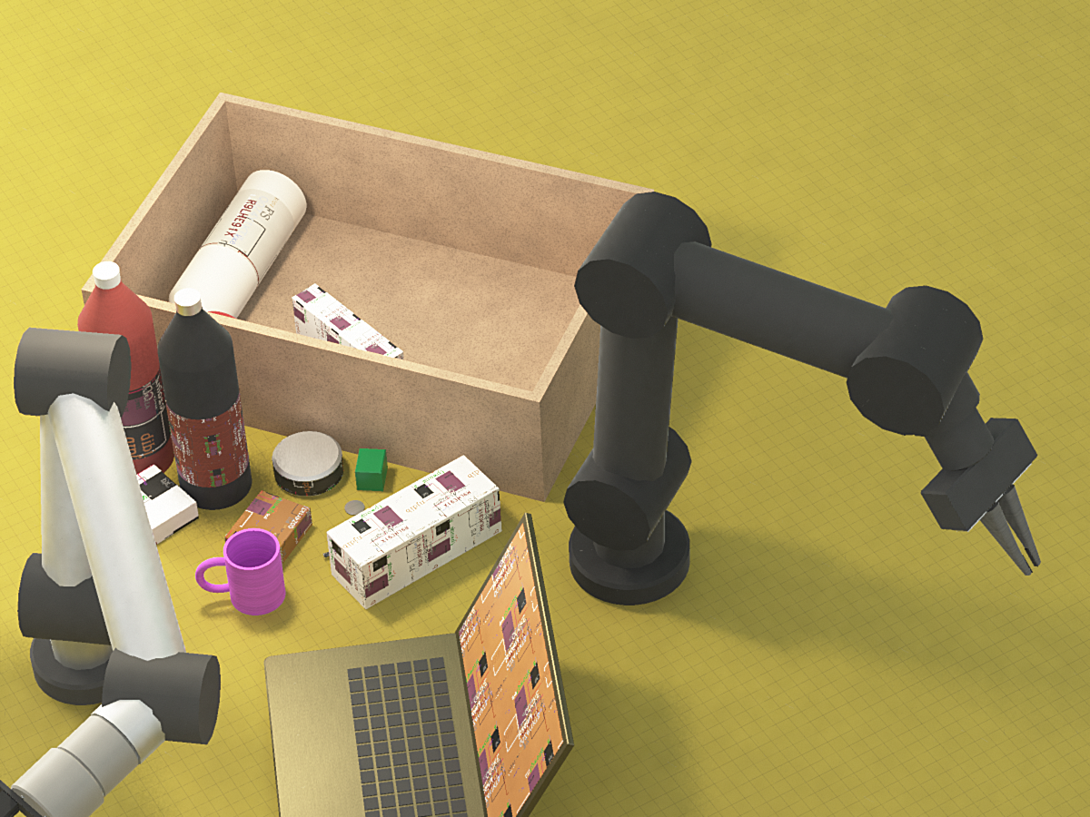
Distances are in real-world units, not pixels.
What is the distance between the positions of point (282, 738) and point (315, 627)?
17.8 cm

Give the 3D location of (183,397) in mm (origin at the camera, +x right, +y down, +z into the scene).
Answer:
(-423, -13, 3736)

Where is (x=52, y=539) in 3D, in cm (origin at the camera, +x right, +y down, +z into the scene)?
(-54.9, 14.6, 356.3)

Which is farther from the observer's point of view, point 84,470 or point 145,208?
point 145,208

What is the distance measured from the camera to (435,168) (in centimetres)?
409.6

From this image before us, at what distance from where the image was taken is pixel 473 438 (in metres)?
3.825

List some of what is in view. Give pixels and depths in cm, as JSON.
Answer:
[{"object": "mug", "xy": [249, 572], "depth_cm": 369.1}, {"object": "can", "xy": [308, 464], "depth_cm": 386.8}]

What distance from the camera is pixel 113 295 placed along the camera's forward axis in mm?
3724

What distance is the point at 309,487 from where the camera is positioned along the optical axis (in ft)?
12.670

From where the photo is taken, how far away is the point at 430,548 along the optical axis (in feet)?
12.322

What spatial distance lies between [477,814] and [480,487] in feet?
1.444

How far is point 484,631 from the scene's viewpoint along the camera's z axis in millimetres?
3615

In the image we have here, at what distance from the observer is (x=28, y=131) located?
438.9cm

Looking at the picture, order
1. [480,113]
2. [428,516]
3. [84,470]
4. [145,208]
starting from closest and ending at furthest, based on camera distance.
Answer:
[84,470], [428,516], [145,208], [480,113]

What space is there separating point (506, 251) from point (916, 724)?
91.9 centimetres

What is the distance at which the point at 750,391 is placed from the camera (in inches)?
156.73

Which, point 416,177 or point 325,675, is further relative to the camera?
point 416,177

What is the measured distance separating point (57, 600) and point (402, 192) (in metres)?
0.841
